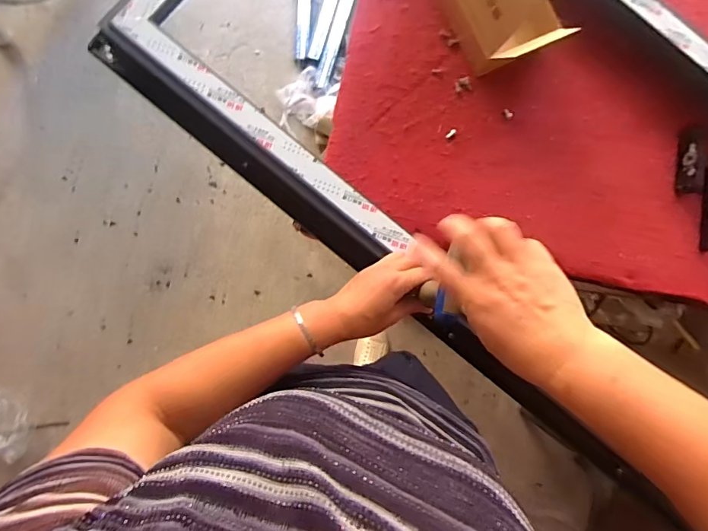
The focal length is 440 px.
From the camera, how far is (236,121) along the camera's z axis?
1.751ft

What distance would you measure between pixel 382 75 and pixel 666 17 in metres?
0.39

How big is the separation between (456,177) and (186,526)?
54.4 centimetres

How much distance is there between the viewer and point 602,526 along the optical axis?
3.568ft

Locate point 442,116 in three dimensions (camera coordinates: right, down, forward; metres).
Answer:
(0.125, -0.214, 0.641)

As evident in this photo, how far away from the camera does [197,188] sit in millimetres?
1354

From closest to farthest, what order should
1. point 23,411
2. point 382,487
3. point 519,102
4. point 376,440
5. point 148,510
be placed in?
point 148,510 → point 382,487 → point 376,440 → point 519,102 → point 23,411

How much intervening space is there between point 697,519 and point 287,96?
1390mm

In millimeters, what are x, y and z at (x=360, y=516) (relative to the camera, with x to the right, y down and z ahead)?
(3, 135, 236)

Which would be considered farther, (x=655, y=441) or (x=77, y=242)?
(x=77, y=242)

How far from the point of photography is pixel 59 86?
1.27 metres

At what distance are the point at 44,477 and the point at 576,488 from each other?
1.63 m

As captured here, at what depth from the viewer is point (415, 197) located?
24.70 inches

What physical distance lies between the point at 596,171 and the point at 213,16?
1.29m

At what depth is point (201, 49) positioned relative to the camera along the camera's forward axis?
1372 millimetres

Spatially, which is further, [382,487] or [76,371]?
[76,371]

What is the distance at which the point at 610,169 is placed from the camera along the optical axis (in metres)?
0.68

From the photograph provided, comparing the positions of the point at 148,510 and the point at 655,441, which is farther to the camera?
the point at 655,441

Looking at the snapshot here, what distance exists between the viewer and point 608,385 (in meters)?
0.31

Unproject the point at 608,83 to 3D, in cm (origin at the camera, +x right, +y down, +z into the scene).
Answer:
(36.1, -26.1, 65.9)

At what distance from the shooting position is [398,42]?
0.64 meters

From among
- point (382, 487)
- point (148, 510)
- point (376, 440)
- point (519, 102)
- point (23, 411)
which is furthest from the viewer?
point (23, 411)

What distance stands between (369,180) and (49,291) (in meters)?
1.18
